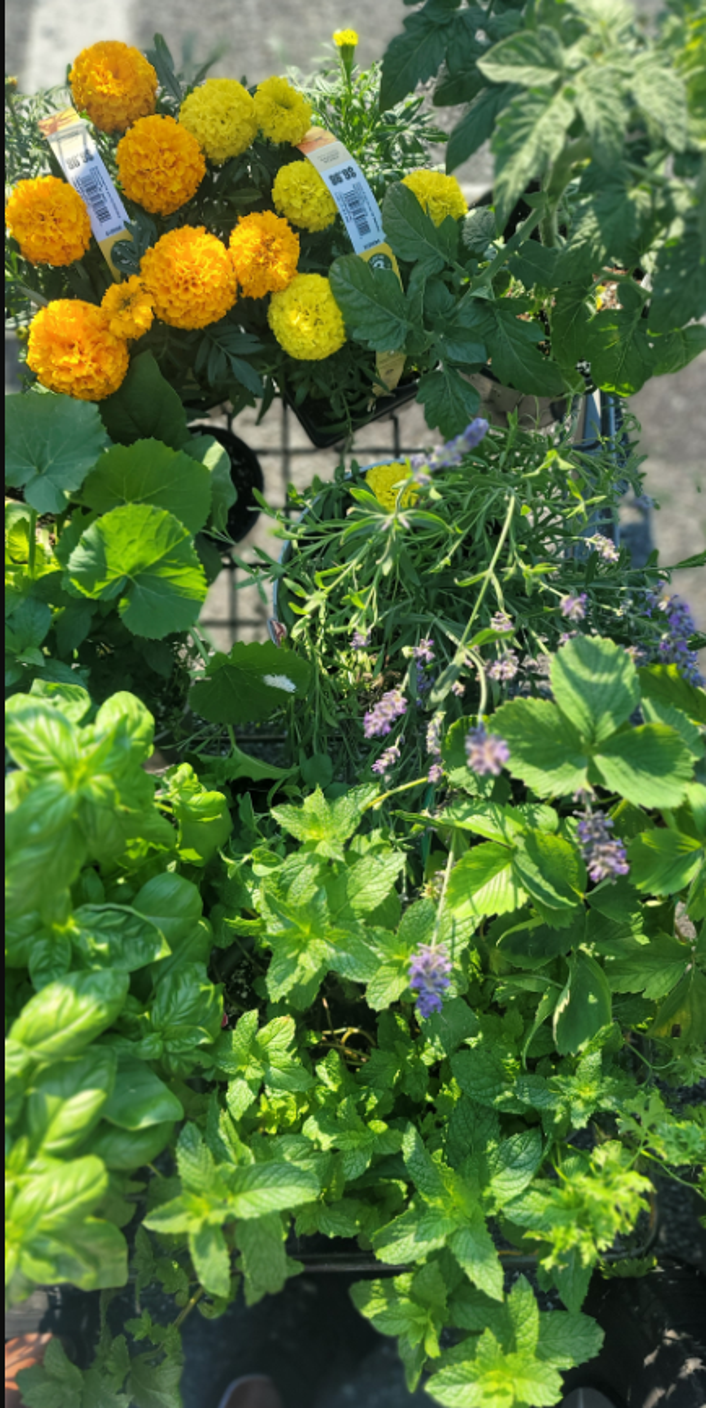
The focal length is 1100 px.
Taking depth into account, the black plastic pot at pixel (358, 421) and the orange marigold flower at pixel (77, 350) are 8.4 inches apart.
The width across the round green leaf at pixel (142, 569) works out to 2.9 inches.
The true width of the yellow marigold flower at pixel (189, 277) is 2.3 inches.
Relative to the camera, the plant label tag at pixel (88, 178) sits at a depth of 26.0 inches.
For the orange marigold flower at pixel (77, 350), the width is 2.5 inches.
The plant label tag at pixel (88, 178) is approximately 0.9 inches in width.
